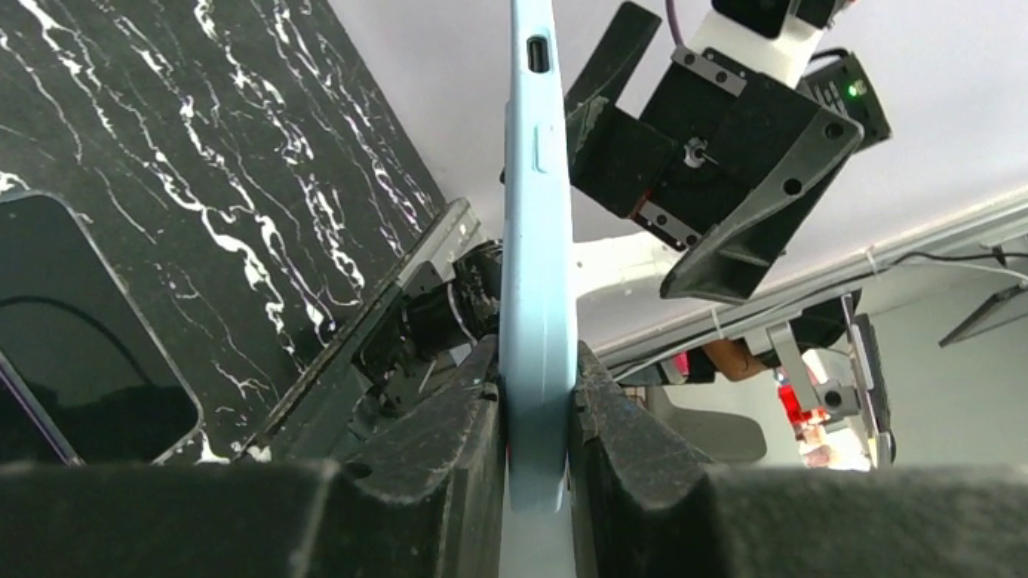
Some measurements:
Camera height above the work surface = 32 cm
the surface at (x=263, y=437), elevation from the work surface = 0 cm
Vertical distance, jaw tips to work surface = 27 cm
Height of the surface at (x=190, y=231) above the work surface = 0 cm
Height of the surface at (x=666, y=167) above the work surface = 30 cm
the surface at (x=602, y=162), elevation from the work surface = 27 cm
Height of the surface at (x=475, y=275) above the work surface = 10 cm
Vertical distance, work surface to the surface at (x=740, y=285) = 31 cm
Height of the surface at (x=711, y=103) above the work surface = 33 cm
